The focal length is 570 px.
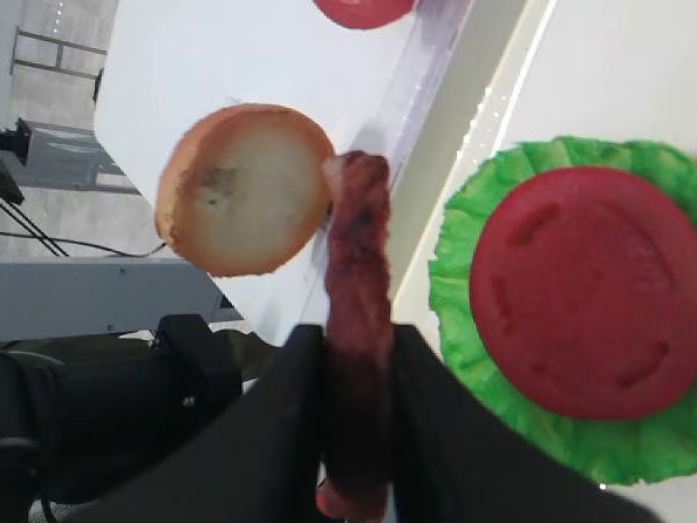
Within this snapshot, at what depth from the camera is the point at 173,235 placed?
269mm

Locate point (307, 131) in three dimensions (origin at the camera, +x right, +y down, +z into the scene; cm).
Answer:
(-2.1, -6.6, 28.7)

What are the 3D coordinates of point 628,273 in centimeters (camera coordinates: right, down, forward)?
(8.6, 0.4, 17.6)

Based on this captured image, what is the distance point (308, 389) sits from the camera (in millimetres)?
92

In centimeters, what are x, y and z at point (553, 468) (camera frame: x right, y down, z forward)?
(2.4, 2.4, 6.8)

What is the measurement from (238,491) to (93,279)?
0.906 m

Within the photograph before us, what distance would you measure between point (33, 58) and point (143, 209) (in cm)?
84.6

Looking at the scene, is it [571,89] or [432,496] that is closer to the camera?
[432,496]

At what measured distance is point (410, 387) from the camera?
0.091 m

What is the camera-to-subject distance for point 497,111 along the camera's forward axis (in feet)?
0.820

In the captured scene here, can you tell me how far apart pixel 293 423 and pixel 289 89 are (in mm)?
315

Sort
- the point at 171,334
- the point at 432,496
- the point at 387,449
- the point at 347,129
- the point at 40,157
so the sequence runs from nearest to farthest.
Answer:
the point at 432,496 < the point at 387,449 < the point at 347,129 < the point at 171,334 < the point at 40,157

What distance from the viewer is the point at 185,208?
0.870ft

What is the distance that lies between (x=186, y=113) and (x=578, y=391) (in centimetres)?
38.2

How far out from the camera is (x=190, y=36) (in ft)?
1.517

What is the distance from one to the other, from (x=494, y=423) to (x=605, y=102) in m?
0.176

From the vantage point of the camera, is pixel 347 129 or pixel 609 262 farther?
pixel 347 129

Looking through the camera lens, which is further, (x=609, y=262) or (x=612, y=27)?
(x=612, y=27)

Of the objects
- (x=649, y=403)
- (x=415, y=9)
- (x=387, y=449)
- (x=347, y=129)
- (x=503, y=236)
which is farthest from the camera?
(x=347, y=129)

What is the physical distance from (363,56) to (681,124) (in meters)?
0.175

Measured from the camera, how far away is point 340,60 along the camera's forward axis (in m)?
0.331

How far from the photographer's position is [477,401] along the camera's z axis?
0.087 metres

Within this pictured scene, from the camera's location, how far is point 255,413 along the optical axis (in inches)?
3.28
